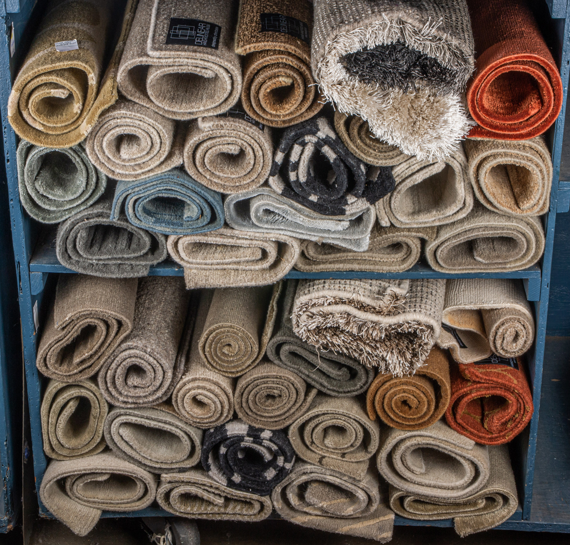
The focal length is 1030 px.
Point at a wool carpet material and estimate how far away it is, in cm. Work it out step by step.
Pixel: (297, 219)
Edges: (223, 205), (369, 233)
Size in pixels = √((369 − 223)² + (233 − 205)²) = 149 px
Real size ≈ 20.0 cm
Depth = focal length × real size ÷ size in pixels = 1030 × 20.0 ÷ 149 = 138.3 cm
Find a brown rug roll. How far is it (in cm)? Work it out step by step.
Pixel: (85, 324)
Edges: (50, 377), (117, 279)
Size in pixels = √((117 − 50)² + (377 − 279)²) = 119 px
Real size ≈ 16.9 cm
Depth = focal length × real size ÷ size in pixels = 1030 × 16.9 ÷ 119 = 146.3 cm
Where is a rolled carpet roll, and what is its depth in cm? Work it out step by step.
Pixel: (371, 319)
Edges: (293, 311), (440, 326)
Size in pixels = √((440 − 293)² + (326 − 311)²) = 148 px
Real size ≈ 20.5 cm
Depth = focal length × real size ÷ size in pixels = 1030 × 20.5 ÷ 148 = 142.7 cm
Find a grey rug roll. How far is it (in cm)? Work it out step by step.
Pixel: (150, 346)
Edges: (127, 406), (176, 276)
Size in pixels = √((176 − 127)² + (406 − 276)²) = 139 px
Real size ≈ 20.2 cm
Depth = focal length × real size ÷ size in pixels = 1030 × 20.2 ÷ 139 = 149.7 cm
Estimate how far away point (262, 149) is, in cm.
131.6
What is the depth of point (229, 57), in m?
1.279
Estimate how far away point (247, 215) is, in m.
1.409
